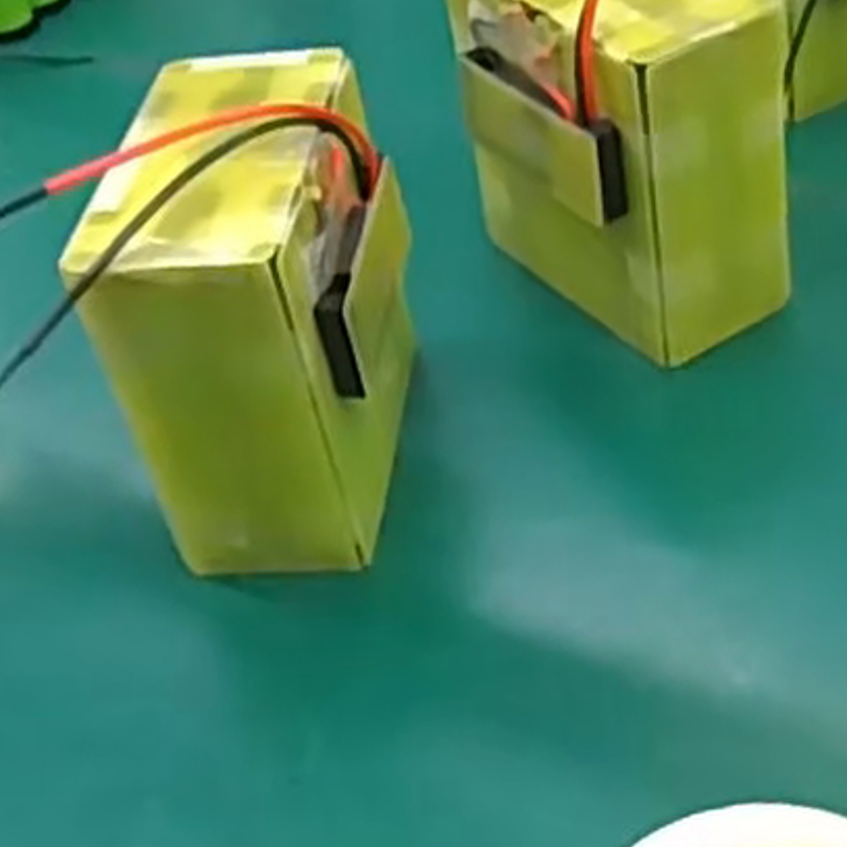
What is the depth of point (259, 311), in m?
0.52
